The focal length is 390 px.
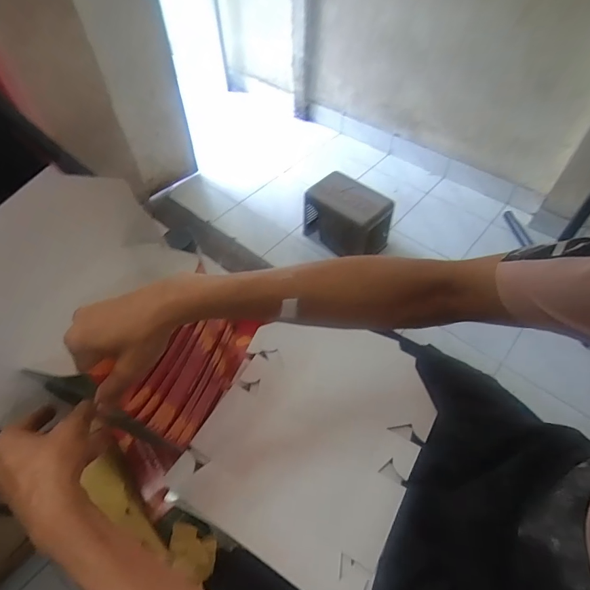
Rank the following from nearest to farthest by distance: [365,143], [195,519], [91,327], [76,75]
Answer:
[91,327]
[195,519]
[76,75]
[365,143]

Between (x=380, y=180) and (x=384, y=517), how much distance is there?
4.760 feet

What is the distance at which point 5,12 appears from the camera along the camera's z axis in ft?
3.30

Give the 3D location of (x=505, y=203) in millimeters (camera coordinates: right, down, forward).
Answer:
(858, -374, 1570)

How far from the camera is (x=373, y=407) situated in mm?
591

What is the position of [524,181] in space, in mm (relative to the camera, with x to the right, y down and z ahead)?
(913, -452, 1532)

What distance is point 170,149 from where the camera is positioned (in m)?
1.57

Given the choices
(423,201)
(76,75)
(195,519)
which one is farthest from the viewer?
(423,201)

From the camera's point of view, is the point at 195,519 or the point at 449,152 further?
the point at 449,152

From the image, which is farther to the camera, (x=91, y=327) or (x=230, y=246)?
(x=230, y=246)

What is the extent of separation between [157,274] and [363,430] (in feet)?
1.22

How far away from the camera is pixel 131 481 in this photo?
0.51 metres

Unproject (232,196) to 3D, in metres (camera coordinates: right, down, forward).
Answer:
(-0.278, -0.441, 1.723)

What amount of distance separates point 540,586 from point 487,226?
4.548 feet

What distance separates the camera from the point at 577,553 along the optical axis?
1.225 ft

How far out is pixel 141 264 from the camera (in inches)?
19.63

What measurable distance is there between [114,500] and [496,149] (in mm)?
1656

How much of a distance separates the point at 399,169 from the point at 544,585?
163.1 cm

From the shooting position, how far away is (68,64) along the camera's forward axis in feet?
3.86

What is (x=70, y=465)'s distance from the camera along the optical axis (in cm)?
30.6

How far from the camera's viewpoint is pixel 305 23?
1.74 meters

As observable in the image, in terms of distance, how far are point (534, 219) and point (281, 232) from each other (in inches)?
39.52

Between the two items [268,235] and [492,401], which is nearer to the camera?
[492,401]
